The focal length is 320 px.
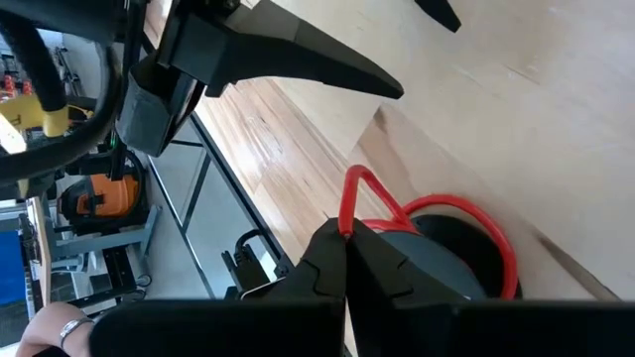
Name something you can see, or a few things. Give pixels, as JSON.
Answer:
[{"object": "red cord", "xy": [348, 200]}]

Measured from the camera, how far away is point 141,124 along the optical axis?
125 mm

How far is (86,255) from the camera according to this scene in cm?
301.5

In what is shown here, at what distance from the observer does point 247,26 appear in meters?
0.115

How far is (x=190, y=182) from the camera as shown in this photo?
217.1 centimetres

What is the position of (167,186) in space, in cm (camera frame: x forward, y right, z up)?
(250.0, -116.0, -8.2)

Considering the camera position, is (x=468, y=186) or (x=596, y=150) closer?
(x=596, y=150)

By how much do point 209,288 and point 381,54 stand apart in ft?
7.241

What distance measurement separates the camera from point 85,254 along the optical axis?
3007 millimetres

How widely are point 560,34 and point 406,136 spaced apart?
73 mm

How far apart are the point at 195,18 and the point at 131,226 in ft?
10.643

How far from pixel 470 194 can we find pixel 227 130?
221 mm

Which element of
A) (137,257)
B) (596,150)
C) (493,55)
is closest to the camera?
(596,150)

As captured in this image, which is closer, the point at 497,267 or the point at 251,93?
the point at 497,267

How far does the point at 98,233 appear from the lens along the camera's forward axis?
9.091 feet

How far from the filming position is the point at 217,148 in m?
0.317

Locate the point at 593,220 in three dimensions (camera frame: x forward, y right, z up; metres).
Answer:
(0.116, 0.101, -0.016)

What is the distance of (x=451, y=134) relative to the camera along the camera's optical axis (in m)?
0.150
